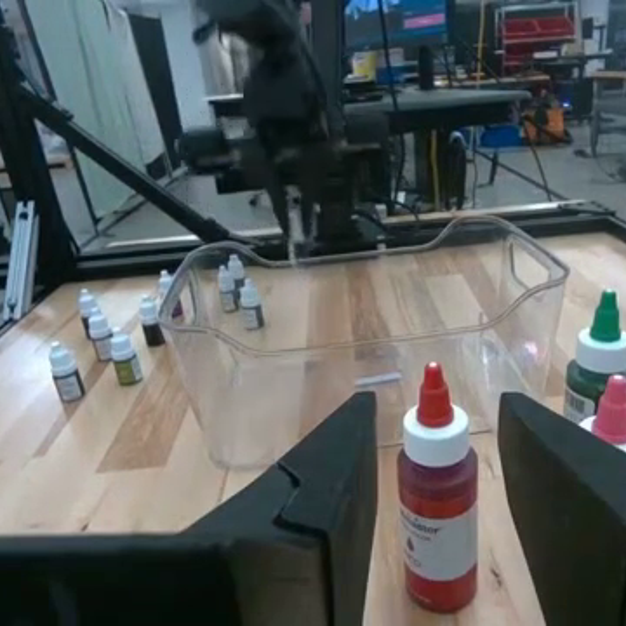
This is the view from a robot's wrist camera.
The camera is separated from the red bottle by 23cm.
According to the wrist camera, the red bottle sits relative to the claw's center line at 9cm down.
